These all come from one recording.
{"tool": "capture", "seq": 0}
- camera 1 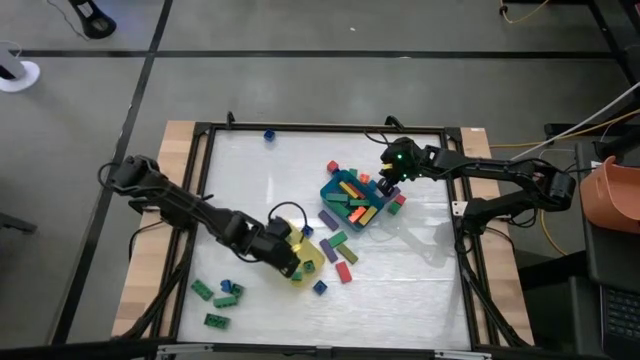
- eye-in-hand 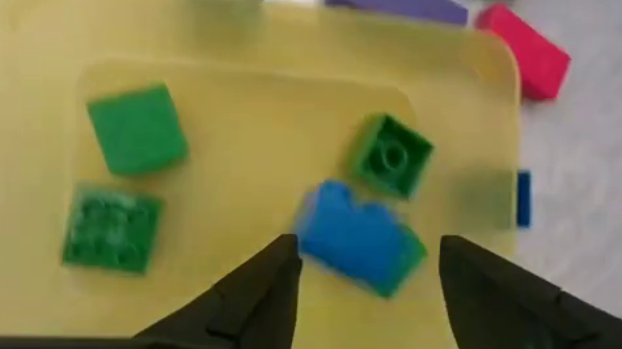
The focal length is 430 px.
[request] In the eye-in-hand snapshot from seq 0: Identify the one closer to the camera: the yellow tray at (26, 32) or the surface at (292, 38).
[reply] The nearer one is the yellow tray at (26, 32).
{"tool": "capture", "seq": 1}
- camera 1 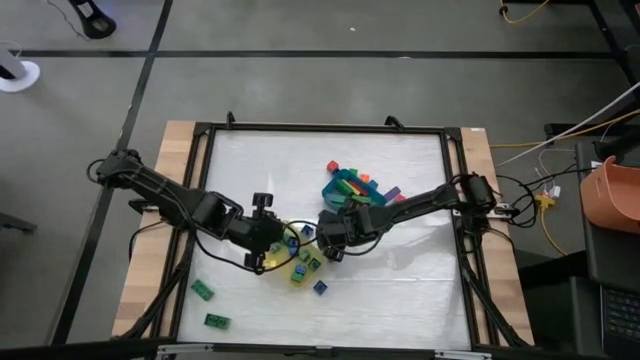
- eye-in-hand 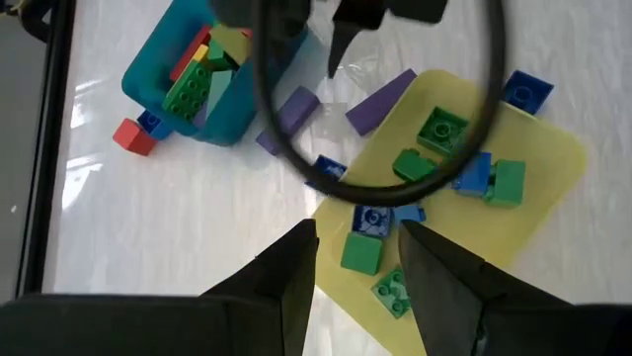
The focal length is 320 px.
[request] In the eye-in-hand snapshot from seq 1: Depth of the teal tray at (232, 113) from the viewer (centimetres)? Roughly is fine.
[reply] 32 cm or so.
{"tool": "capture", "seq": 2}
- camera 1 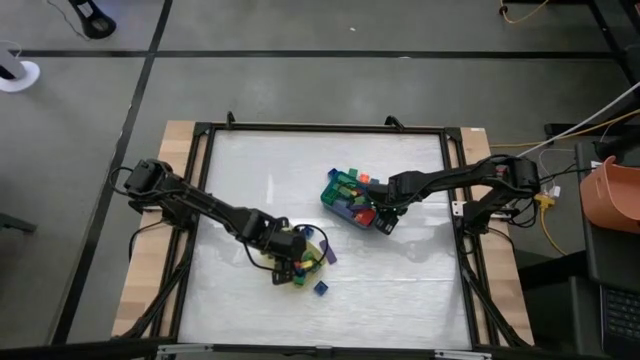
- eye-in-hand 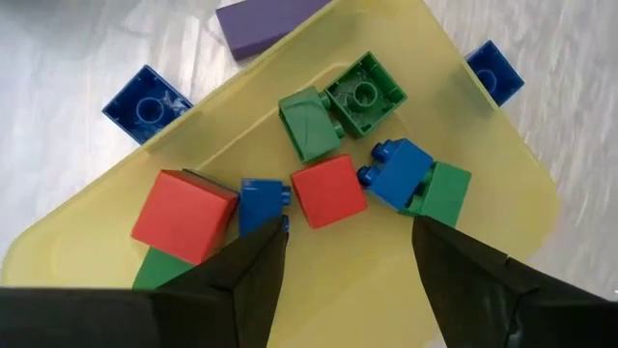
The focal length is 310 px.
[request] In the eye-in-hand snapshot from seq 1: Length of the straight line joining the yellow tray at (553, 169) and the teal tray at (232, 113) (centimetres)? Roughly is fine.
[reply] Estimated: 28 cm.
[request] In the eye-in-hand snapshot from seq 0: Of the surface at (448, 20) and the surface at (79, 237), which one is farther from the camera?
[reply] Farther: the surface at (448, 20)
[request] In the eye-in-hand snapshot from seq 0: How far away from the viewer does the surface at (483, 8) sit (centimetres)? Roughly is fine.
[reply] Somewhere near 25 cm.
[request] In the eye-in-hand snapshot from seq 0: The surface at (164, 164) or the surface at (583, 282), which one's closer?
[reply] the surface at (164, 164)
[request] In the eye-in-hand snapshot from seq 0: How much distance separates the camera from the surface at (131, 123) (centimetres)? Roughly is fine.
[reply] I'd say 16 cm.
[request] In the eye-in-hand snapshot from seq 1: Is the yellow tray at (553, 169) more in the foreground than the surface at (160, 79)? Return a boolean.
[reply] true
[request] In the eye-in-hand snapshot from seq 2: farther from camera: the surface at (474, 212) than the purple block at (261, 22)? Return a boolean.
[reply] true
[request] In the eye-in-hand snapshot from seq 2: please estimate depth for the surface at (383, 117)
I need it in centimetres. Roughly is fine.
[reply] Depth: 16 cm.
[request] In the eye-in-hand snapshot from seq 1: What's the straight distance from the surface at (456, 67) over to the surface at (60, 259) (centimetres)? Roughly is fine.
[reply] Somewhere around 51 cm.
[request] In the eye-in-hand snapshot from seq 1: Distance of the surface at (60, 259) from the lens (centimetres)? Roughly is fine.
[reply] Around 40 cm.
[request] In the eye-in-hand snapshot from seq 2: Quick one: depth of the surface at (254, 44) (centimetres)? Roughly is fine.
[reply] Approximately 17 cm.
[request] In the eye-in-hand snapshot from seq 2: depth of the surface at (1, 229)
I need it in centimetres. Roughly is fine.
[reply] Roughly 17 cm from the viewpoint.
